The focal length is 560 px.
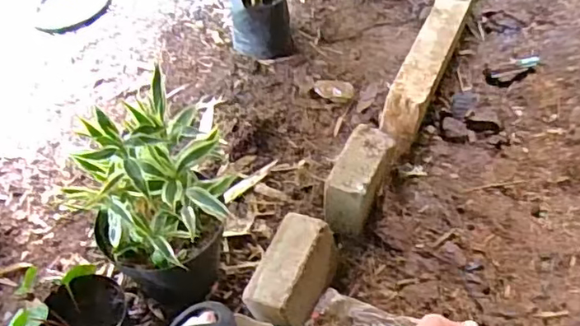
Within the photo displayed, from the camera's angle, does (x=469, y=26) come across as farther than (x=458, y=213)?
Yes

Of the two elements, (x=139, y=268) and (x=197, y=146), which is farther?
(x=139, y=268)

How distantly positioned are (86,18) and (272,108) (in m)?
0.67

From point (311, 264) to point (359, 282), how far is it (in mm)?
150

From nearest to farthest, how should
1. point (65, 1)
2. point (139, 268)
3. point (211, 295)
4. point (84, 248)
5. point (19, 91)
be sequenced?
point (139, 268)
point (211, 295)
point (84, 248)
point (19, 91)
point (65, 1)

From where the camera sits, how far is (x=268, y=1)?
141.6 centimetres

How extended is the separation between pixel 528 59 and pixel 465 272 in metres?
0.65

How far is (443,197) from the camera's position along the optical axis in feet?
3.80

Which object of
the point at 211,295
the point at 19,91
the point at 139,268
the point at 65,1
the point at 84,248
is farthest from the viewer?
the point at 65,1

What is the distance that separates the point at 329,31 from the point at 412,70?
17.22 inches

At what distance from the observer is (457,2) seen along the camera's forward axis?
1.37m

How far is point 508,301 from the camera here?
101.7cm

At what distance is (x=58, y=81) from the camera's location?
1.47 meters

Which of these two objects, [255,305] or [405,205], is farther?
[405,205]

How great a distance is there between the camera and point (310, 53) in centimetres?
151.7

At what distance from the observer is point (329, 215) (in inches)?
42.31

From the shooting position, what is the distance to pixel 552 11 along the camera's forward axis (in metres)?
1.57

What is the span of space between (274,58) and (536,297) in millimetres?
862

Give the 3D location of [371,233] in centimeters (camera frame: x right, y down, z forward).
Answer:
(16.2, 13.9, 110.2)

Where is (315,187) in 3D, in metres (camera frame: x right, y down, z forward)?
(0.054, 0.052, 1.192)

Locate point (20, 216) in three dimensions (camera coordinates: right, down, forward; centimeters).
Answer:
(-57.3, 11.5, 118.7)

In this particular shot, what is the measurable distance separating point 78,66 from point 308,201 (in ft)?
2.50

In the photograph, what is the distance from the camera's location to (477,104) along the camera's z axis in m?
1.33
